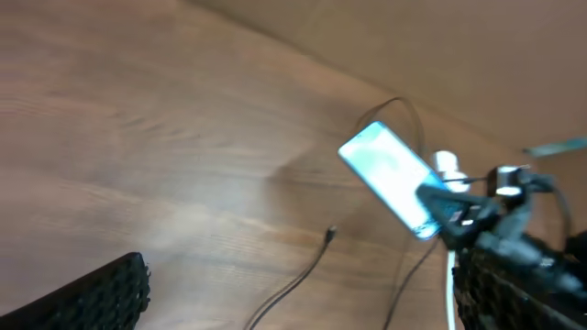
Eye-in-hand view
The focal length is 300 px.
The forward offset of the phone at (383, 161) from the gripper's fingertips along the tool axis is 279 mm.
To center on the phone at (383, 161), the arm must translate right.
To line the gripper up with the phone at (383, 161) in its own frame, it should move 116 mm to the right and 94 mm down.
